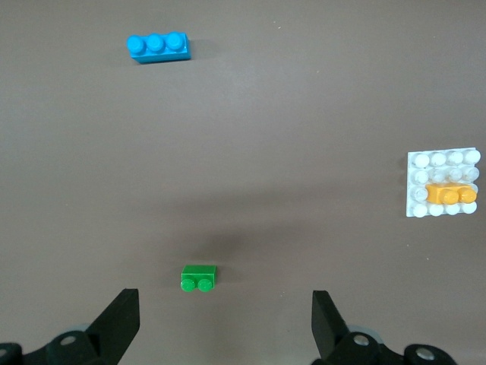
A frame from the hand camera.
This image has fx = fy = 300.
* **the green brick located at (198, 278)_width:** 6.6 centimetres
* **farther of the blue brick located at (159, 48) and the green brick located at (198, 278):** The green brick
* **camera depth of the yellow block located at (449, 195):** 51.7 centimetres
